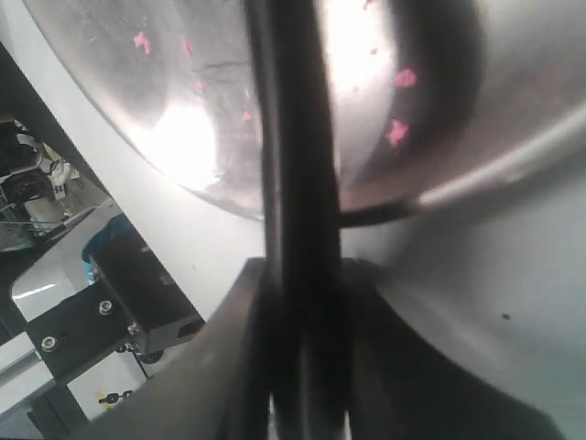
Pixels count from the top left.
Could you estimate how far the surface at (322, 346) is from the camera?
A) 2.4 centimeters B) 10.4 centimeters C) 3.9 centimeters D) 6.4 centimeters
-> B
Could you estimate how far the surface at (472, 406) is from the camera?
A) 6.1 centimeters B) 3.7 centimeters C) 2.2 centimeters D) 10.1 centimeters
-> A
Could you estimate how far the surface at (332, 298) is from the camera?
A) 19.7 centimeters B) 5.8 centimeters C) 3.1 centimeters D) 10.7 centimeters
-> D
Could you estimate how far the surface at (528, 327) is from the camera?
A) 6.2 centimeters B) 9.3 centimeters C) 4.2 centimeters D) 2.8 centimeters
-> B
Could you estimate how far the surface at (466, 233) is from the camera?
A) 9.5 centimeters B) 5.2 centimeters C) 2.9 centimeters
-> A
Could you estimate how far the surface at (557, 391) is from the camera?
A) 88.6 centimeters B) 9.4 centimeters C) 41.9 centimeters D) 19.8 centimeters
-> B
